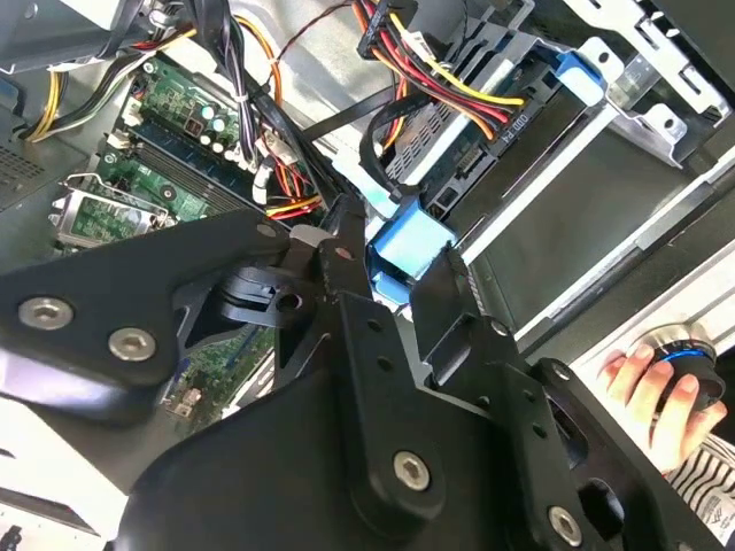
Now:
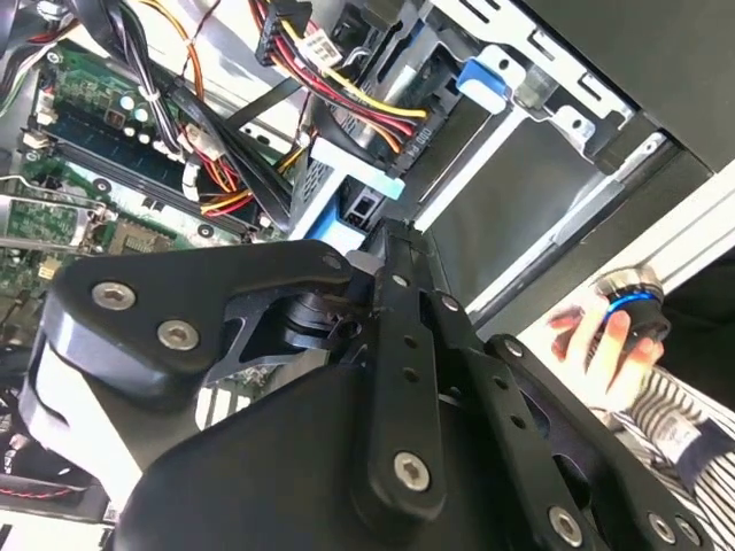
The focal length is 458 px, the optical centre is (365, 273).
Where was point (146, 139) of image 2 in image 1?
[219, 148]
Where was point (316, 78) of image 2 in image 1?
[416, 68]
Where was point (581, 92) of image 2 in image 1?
[681, 84]
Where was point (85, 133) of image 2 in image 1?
[165, 137]
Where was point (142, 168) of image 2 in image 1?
[212, 174]
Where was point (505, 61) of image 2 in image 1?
[605, 54]
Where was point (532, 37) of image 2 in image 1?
[639, 25]
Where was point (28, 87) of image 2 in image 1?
[118, 95]
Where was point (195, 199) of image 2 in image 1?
[263, 202]
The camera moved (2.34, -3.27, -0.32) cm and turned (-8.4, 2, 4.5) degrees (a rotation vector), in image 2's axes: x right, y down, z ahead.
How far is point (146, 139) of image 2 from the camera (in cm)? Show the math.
Same point in image 1: (219, 148)
Lens distortion: small
Without the rotation = (219, 148) rotated by (8.4, -2, -4.5) degrees = (180, 84)
Parallax in y = 84 - 139 = -55 px
Pixels from centre = 84 - 273 = -189 px
Depth = (focal length × move down - pixels from centre × move ahead) / parallax = (458 × (-3.27) - (-189) × (-0.32)) / (-55) = (-1497.66 - 60.48) / (-55) = -1558.14 / (-55) = 28.3 cm
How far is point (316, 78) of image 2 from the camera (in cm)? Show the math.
Same point in image 1: (416, 68)
Lens distortion: small
Without the rotation = (416, 68) rotated by (8.4, -2, -4.5) degrees = (383, -21)
Parallax in y = -21 - 78 = -99 px
Pixels from centre = -21 - 273 = -294 px
Depth = (focal length × move down - pixels from centre × move ahead) / parallax = (458 × (-3.27) - (-294) × (-0.32)) / (-99) = (-1497.66 - 94.08) / (-99) = -1591.74 / (-99) = 16.1 cm
